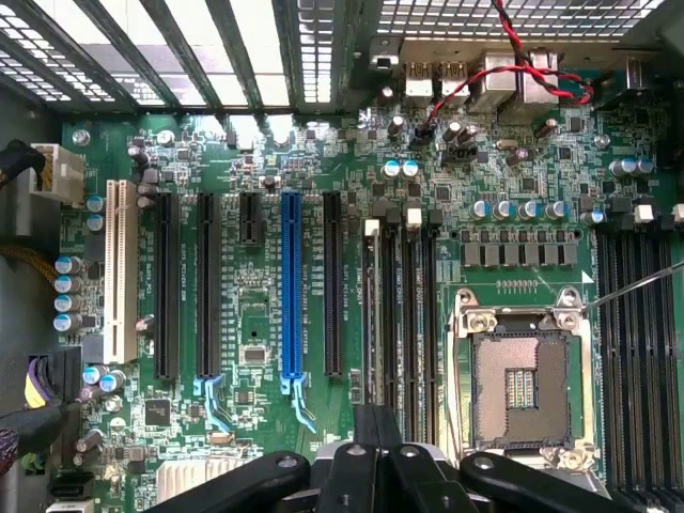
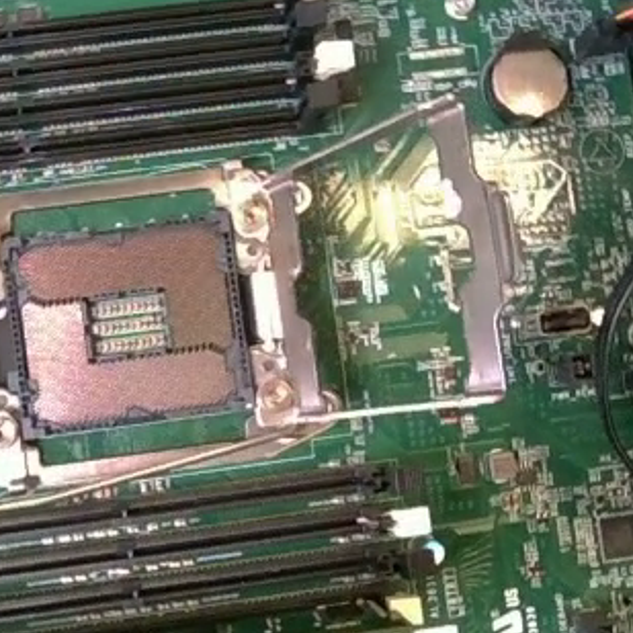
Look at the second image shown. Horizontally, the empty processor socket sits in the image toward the left.
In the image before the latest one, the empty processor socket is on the right.
